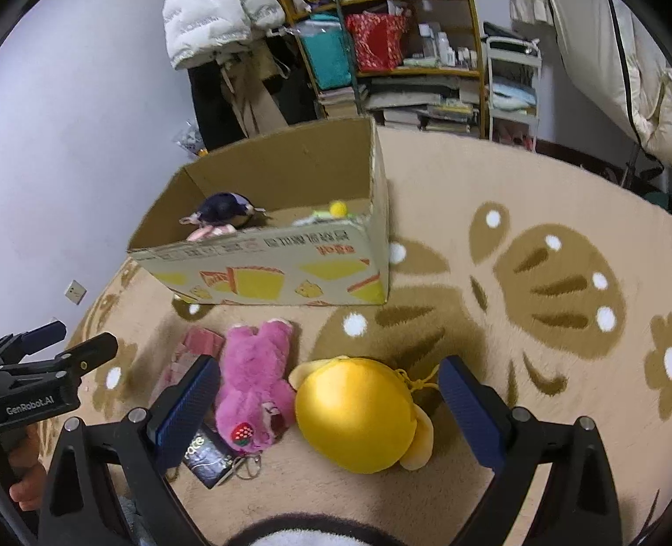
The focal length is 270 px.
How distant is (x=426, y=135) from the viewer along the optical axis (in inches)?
16.36

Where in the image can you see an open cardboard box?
[286,275]

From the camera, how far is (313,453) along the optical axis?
17.9cm

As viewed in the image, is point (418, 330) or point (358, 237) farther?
point (418, 330)

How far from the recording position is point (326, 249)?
0.178 m

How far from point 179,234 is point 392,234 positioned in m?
0.253

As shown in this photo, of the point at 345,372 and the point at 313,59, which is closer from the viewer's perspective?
the point at 345,372

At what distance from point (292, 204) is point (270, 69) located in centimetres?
99.9

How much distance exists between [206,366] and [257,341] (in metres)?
0.111

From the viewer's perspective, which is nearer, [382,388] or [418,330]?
[382,388]

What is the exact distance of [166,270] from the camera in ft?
0.758

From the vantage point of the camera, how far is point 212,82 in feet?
2.697

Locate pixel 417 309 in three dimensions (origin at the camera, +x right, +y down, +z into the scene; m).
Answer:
(0.072, 0.032, 0.230)

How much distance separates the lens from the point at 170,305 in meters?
0.308

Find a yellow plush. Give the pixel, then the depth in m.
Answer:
(356, 420), 0.152 m

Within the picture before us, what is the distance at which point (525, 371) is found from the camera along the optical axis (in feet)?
0.553

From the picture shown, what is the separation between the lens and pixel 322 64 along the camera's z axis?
2.685 feet

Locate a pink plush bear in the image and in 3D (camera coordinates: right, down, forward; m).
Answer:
(254, 389), at (-0.061, 0.088, 0.185)

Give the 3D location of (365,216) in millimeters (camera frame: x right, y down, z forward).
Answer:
(17, -33, 155)

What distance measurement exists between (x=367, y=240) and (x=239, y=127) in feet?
3.792
